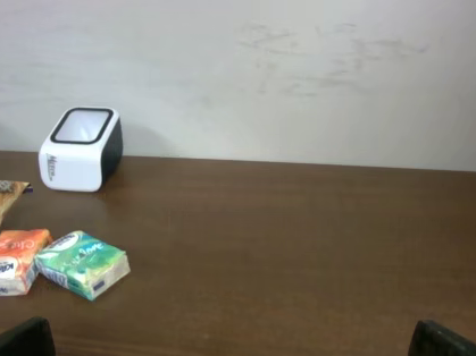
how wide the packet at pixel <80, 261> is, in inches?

3.1

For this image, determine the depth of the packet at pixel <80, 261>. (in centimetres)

34.7

